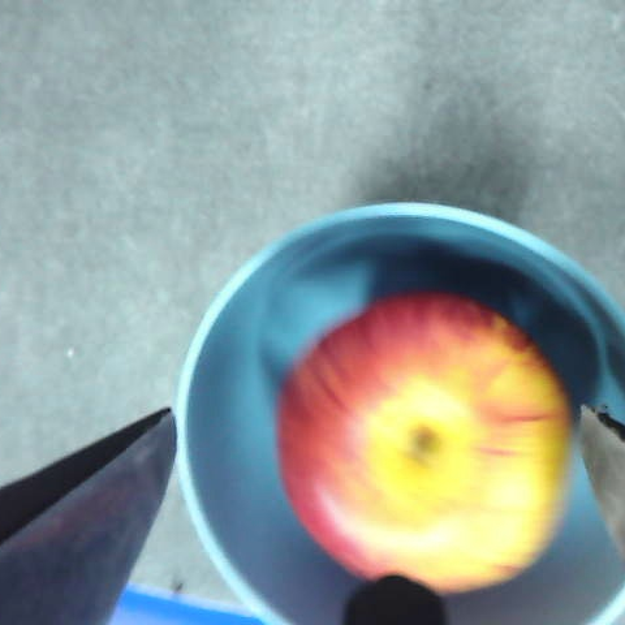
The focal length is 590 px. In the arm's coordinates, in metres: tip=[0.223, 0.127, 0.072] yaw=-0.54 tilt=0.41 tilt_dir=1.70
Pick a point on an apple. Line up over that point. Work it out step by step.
Apple: at (426, 442)
Going straight down, the gripper lands at: (386, 424)
Gap right in the picture ≈ 0.009 m
Gap up in the picture ≈ -0.003 m
Picture right, in the arm's axes = (cos(yaw), sin(yaw)) = (cos(-0.54), sin(-0.54)) = (0.858, -0.514)
Picture up, in the arm's axes = (-sin(yaw), cos(yaw)) = (0.514, 0.858)
Move = gap right * picture right + gap up * picture up = 0.009 * (0.858, -0.514) + (-0.003) * (0.514, 0.858) = (0.006, -0.007) m
Goal = tip + move = (0.223, 0.127) + (0.006, -0.007) = (0.229, 0.120) m
Distance to move = sqrt(0.006^2 + (-0.007)^2) = 0.009 m
Lined up to begin with (within 0.02 m)? 0.009 < 0.02, so yes
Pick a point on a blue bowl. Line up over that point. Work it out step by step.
Blue bowl: at (228, 391)
Going straight down, the gripper lands at: (386, 424)
Gap right in the picture ≈ -0.052 m
Gap up in the picture ≈ 0.001 m
Picture right, in the arm's axes = (cos(yaw), sin(yaw)) = (cos(-0.54), sin(-0.54)) = (0.858, -0.514)
Picture up, in the arm's axes = (-sin(yaw), cos(yaw)) = (0.514, 0.858)
Move = gap right * picture right + gap up * picture up = -0.052 * (0.858, -0.514) + 0.001 * (0.514, 0.858) = (-0.044, 0.028) m
Goal = tip + move = (0.223, 0.127) + (-0.044, 0.028) = (0.179, 0.155) m
Distance to move = sqrt((-0.044)^2 + 0.028^2) = 0.052 m
Lined up to begin with (within 0.02 m)? 0.052 >= 0.02, so no
